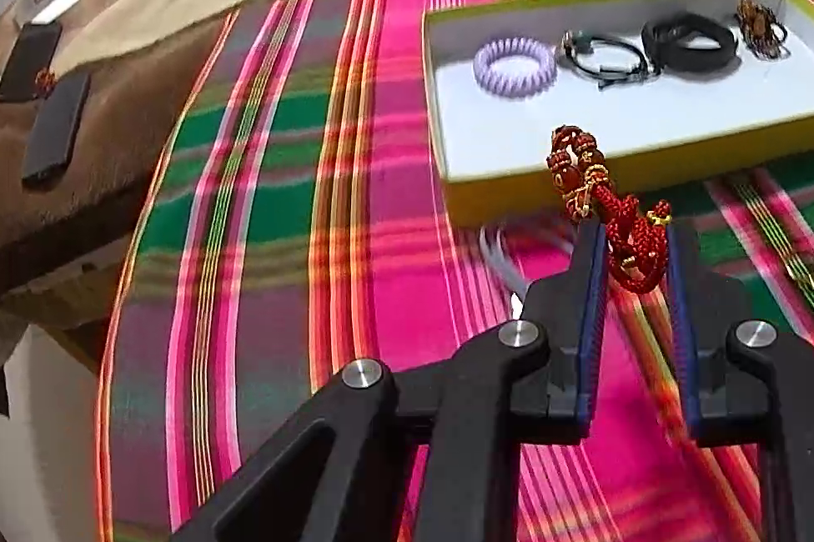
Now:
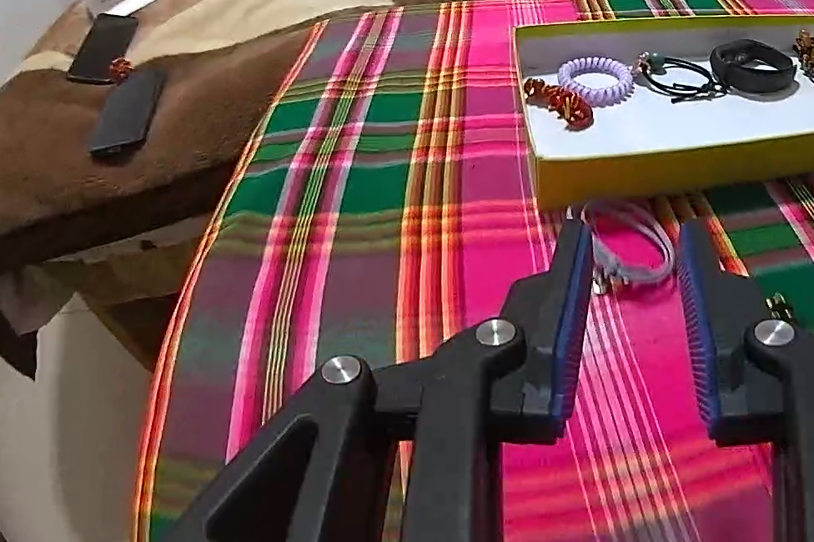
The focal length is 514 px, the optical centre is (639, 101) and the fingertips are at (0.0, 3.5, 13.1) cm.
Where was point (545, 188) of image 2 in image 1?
[454, 205]
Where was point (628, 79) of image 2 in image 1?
[550, 63]
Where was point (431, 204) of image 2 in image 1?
[338, 227]
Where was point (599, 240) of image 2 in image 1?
[516, 264]
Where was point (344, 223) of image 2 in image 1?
[251, 255]
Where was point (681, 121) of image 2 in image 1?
[612, 116]
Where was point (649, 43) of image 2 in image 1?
[575, 20]
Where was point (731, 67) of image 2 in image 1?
[665, 45]
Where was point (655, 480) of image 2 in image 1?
[594, 537]
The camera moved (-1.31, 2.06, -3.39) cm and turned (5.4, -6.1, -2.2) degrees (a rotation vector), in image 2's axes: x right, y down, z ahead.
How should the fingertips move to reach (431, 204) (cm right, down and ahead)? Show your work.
In image 1: (338, 227)
Lens distortion: too large to triangulate
Estimated depth ≈ 24.6 cm
Right of the camera ≈ -10.7 cm
Down from the camera ≈ 5.3 cm
Offset = (right, down, depth) - fingertips = (-10.7, 5.3, 24.6) - (0.0, 3.5, 13.1) = (-10.7, 1.8, 11.5) cm
Would the fingertips close on that exact spot? no
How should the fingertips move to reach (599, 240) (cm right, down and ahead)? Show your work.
In image 1: (516, 264)
Lens distortion: small
Corrected for the turn = (516, 264) rotated by (-5.4, 6.1, 2.2) degrees = (562, 311)
Disparity in y = 311 - 240 = 71 px
Pixels from centre = 311 - 101 = 210 px
Depth = (focal length × move down - pixels from centre × move ahead) / disparity = (514 × 2.06 - 210 × (-3.39)) / 71 = (1058.84 - (-711.9)) / 71 = 1770.74 / 71 = 24.9 cm
Right of the camera ≈ -2.0 cm
Down from the camera ≈ 7.0 cm
Offset = (right, down, depth) - fingertips = (-2.0, 7.0, 24.9) - (0.0, 3.5, 13.1) = (-2.0, 3.5, 11.8) cm
Would the fingertips close on that exact spot? no
